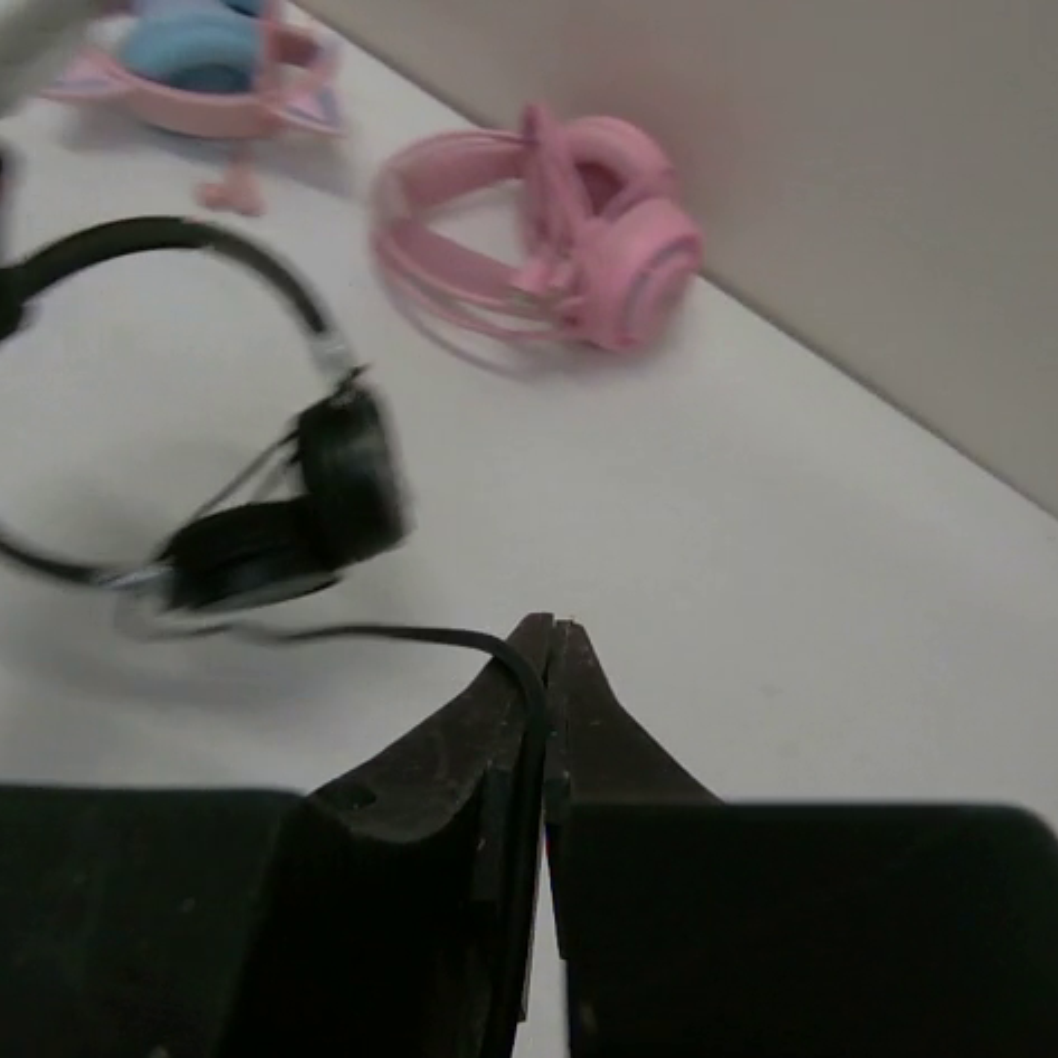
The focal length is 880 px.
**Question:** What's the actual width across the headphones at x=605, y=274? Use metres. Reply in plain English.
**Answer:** In reality, the headphones at x=605, y=274 is 0.211 m wide.

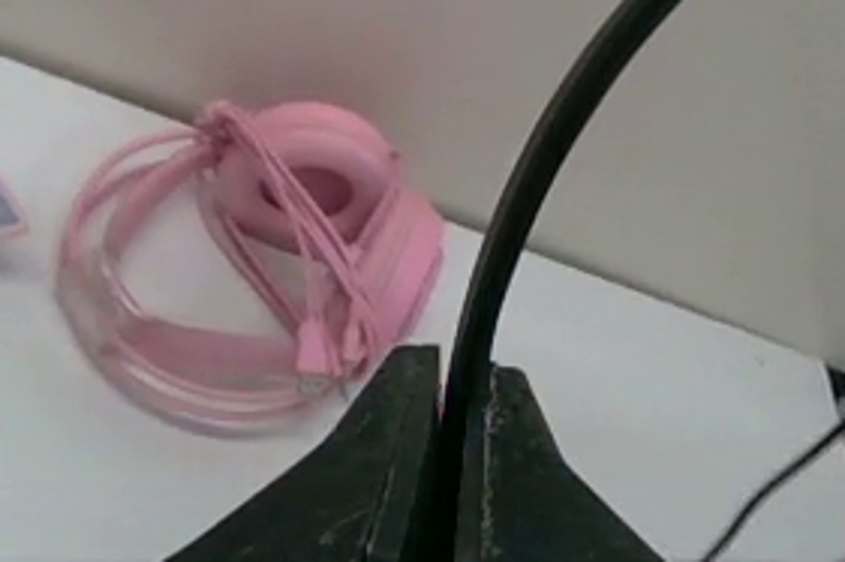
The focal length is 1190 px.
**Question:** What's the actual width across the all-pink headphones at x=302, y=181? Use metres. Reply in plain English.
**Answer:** In reality, the all-pink headphones at x=302, y=181 is 0.199 m wide.

